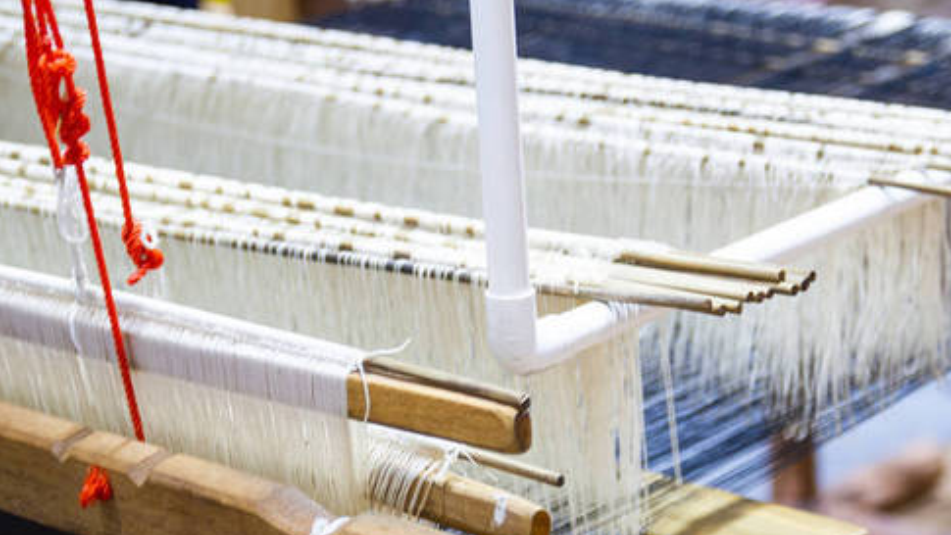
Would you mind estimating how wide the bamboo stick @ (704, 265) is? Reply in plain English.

About 0.01 m.

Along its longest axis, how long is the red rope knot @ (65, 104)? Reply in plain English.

Estimated 0.08 m.

